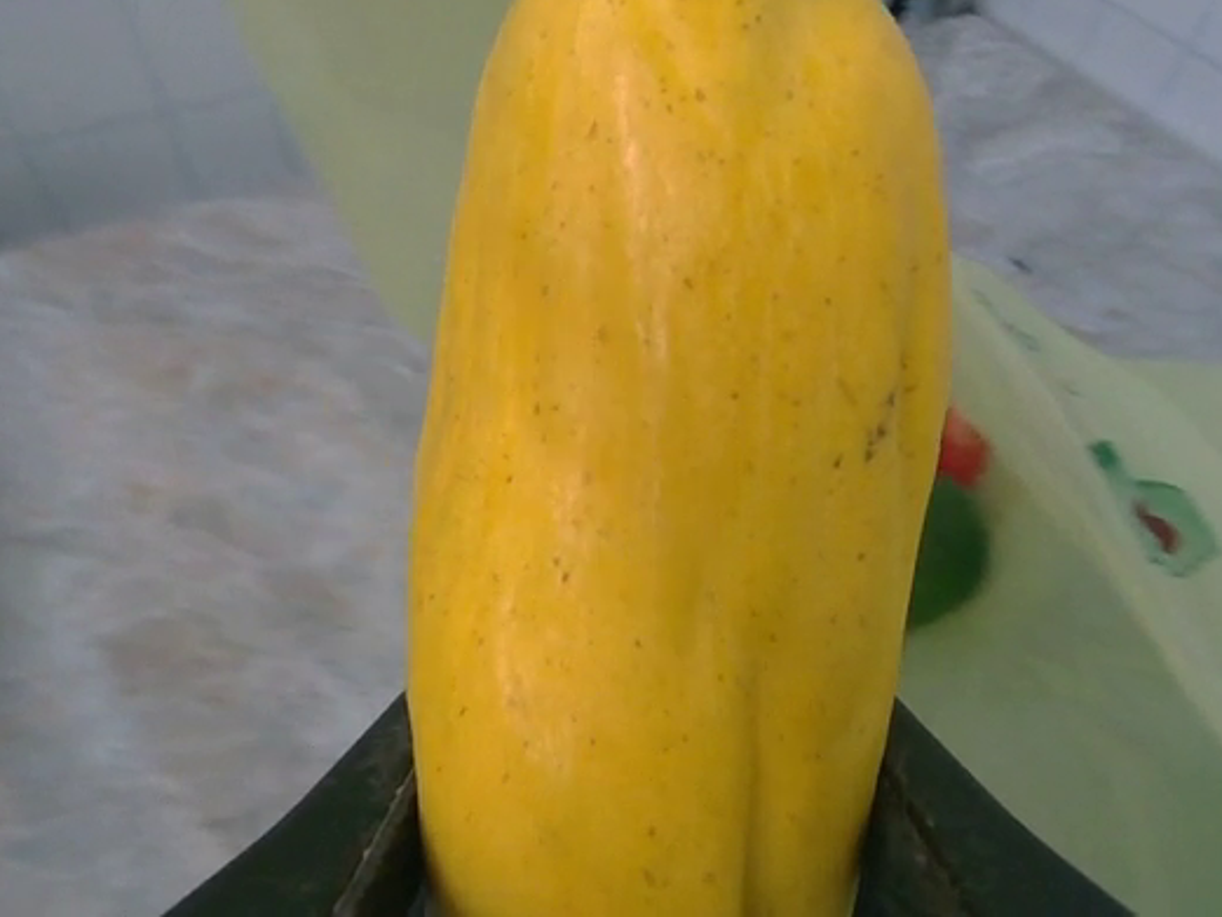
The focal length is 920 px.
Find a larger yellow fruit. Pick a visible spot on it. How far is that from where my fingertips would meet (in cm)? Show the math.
Where the fingertips would meet: pixel (643, 690), depth ≈ 9.5 cm
Larger yellow fruit: pixel (690, 371), depth ≈ 6.3 cm
Ahead = object depth − fingertip depth = 6.3 − 9.5 = -3.2 cm
Right of the fingertips ≈ 0.3 cm
Down from the fingertips ≈ -3.4 cm
Total distance = √(ahead² + right² + down²) = √((-3.2)² + 0.3² + (-3.4)²) = 4.7 cm
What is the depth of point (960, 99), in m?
0.617
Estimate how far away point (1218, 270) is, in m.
0.500
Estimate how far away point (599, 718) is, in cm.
6.2
